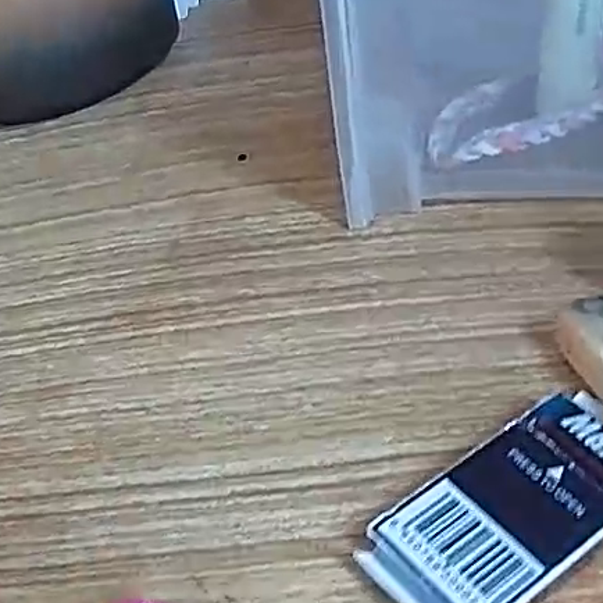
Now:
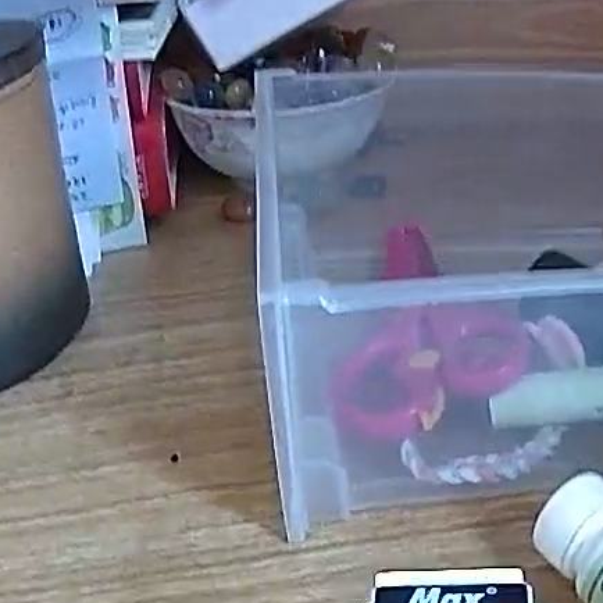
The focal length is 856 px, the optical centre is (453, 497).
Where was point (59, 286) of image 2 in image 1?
[142, 11]
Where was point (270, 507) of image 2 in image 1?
[334, 196]
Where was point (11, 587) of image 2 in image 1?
[46, 272]
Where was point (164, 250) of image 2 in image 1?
out of view
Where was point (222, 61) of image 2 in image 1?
out of view
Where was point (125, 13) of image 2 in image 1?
out of view
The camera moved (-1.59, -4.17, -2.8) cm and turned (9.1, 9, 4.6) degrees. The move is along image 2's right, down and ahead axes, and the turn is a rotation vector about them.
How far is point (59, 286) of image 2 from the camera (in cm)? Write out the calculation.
In image 1: (142, 11)
Lens distortion: too large to triangulate
Depth ~ 26.4 cm
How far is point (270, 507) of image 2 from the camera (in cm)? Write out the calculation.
In image 1: (334, 196)
Lens distortion: too large to triangulate
Depth ~ 23.7 cm
